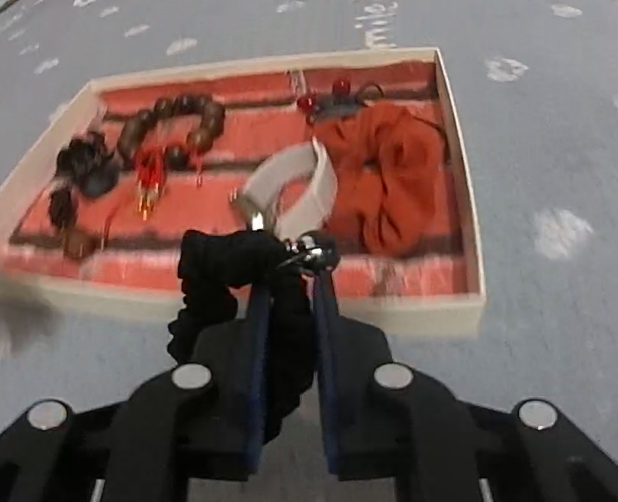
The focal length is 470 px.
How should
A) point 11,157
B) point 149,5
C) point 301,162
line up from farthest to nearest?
point 149,5
point 11,157
point 301,162

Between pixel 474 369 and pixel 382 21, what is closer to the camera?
pixel 474 369

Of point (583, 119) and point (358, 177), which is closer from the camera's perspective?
point (358, 177)

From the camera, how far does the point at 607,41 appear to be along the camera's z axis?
1.246 ft

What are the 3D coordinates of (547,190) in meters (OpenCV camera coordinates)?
(0.151, -0.033, 0.272)

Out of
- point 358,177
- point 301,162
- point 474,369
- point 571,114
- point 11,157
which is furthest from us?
point 11,157

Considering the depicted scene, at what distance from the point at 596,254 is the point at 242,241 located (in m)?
0.21

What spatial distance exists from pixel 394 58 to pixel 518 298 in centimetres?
22.7

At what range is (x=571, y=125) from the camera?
0.31m

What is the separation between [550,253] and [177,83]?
336 millimetres

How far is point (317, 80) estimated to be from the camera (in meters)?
0.38

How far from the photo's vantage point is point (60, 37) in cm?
62.1

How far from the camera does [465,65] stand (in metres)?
0.38

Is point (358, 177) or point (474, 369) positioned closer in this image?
point (474, 369)

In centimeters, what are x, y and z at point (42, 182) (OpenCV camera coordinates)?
(-22.6, -5.0, 35.4)

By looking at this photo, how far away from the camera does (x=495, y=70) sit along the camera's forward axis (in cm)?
37.0

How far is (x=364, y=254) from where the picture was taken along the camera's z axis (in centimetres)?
26.6

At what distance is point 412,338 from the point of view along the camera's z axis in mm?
223

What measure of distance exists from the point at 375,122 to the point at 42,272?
0.24m

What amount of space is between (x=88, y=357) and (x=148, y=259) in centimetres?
7.6

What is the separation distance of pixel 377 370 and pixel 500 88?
34.3 centimetres

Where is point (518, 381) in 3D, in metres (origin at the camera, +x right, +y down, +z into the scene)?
(0.096, 0.063, 0.198)

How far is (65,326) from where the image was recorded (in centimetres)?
25.8
